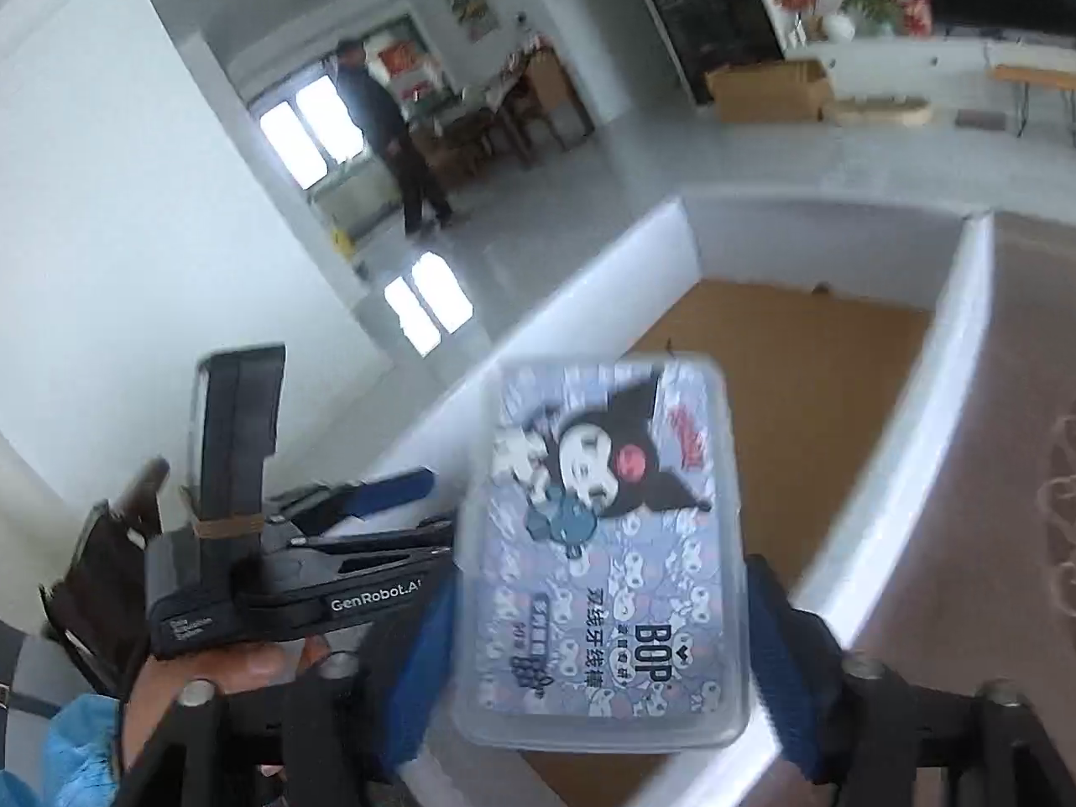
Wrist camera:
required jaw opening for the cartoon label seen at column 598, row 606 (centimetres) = 5.0
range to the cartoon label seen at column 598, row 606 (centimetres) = 9.8
